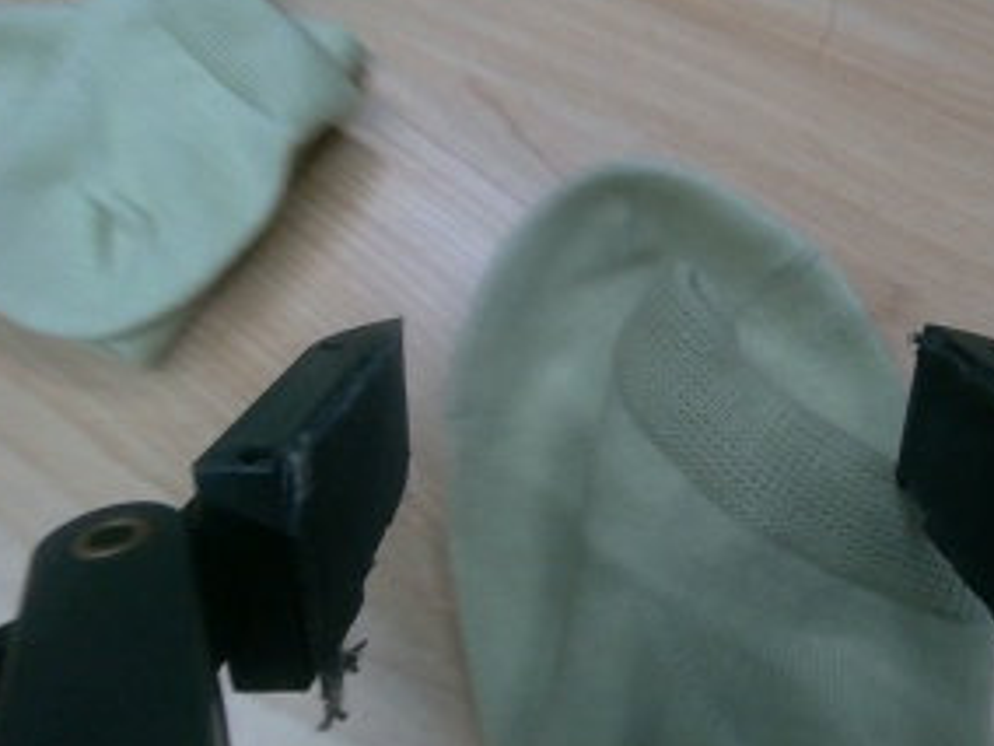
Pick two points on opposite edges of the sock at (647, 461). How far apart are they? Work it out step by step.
Actual size ≈ 6.2 cm
Edge pixels: (457, 464), (891, 459)
Apparent size = √((891 − 457)² + (464 − 459)²) = 434 px
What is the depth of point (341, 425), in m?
0.076
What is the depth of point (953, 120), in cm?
15.6
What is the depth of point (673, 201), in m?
0.121
